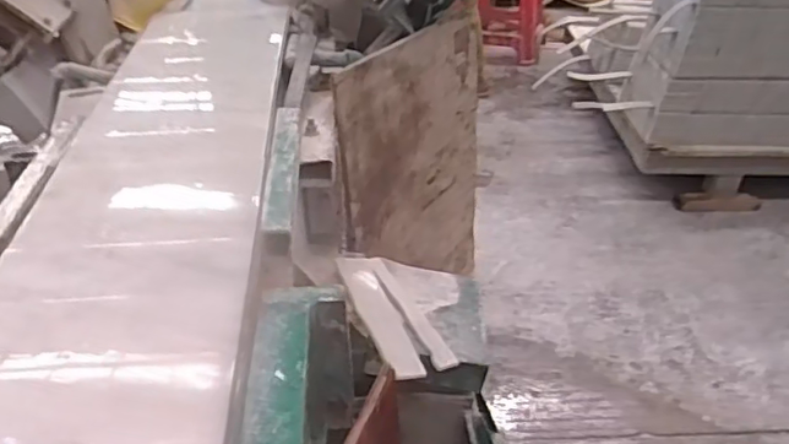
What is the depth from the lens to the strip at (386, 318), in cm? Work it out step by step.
Edge pixels: (345, 257), (413, 378)
Physical size across the line of sight ≈ 25.7 cm
Apparent size = √((413 - 345)² + (378 - 257)²) = 139 px
Focal length ≈ 700 px
Depth = focal length · physical size / apparent size = 700 · 25.7 / 139 = 129.4 cm
